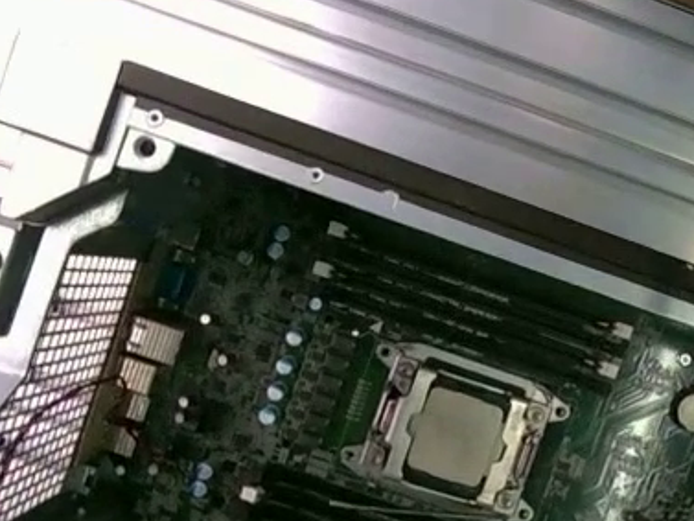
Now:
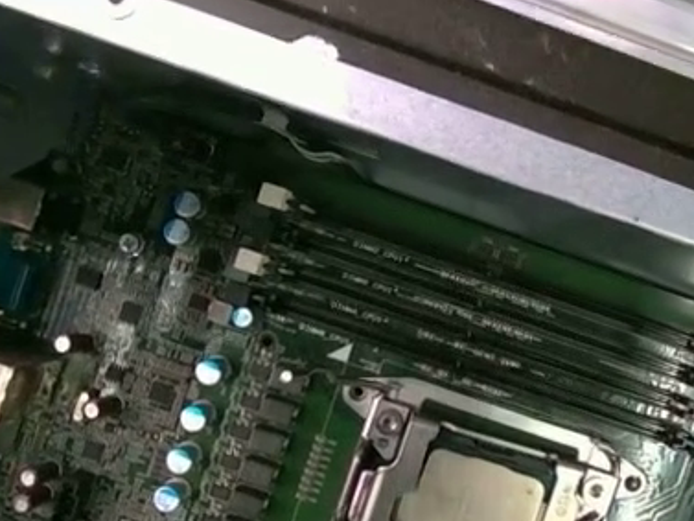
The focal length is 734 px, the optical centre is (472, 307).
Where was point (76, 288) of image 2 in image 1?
[209, 284]
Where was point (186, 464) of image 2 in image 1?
[279, 395]
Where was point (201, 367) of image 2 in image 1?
[289, 335]
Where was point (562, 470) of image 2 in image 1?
[514, 402]
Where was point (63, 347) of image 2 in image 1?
[205, 321]
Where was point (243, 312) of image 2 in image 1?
[316, 300]
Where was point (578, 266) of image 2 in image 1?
[526, 273]
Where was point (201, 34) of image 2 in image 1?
[346, 189]
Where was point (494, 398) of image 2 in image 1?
[471, 356]
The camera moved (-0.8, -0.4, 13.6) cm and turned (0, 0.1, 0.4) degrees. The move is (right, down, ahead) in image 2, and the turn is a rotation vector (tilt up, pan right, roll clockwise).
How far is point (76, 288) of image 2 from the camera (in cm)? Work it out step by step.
Match in image 1: (209, 284)
Lens distortion: small
Without the rotation = (209, 284) rotated by (0, -0.1, -0.4) degrees = (207, 286)
Shift in x = 207 - 76 = 131 px
Pixels from centre = 207 - 472 = -265 px
Depth = (focal length · move right - pixels from centre · move ahead) / shift = (734 · (-0.8) - (-265) · 13.6) / 131 = (-587.2 - (-3604)) / 131 = 3016.8 / 131 = 23.0 cm
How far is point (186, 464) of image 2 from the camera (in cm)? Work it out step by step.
Match in image 1: (279, 395)
Lens distortion: small
Without the rotation = (279, 395) rotated by (0, -0.1, -0.4) degrees = (278, 396)
Shift in x = 278 - 186 = 92 px
Pixels from centre = 278 - 472 = -194 px
Depth = (focal length · move right - pixels from centre · move ahead) / shift = (734 · (-0.8) - (-194) · 13.6) / 92 = (-587.2 - (-2638.4)) / 92 = 2051.2 / 92 = 22.3 cm
